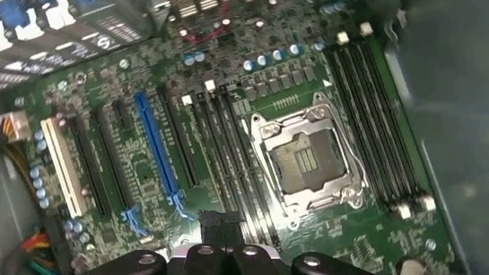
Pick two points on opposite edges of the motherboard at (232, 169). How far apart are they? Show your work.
Physical span ≈ 31.1 cm
Edge pixels: (59, 229), (403, 111)
Span in pixels = √((403 − 59)² + (229 − 111)²) = 364 px
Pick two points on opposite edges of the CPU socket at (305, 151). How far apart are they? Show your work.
Physical span ≈ 8.2 cm
Edge pixels: (293, 113), (324, 207)
Span in pixels = √((324 − 293)² + (207 − 113)²) = 99 px
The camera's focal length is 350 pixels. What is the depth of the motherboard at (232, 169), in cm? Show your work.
Depth = focal length × physical span ÷ span in pixels = 350 × 31.1 ÷ 364 = 29.9 cm
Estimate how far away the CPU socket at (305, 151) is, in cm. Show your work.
Depth = focal length × physical span ÷ span in pixels = 350 × 8.2 ÷ 99 = 29.0 cm
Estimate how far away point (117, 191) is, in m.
0.307
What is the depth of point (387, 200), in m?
0.290
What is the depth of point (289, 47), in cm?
29.7
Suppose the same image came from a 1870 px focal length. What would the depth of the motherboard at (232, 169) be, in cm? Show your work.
Depth = focal length × physical span ÷ span in pixels = 1870 × 31.1 ÷ 364 = 159.8 cm
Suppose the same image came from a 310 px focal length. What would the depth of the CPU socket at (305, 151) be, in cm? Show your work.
Depth = focal length × physical span ÷ span in pixels = 310 × 8.2 ÷ 99 = 25.7 cm
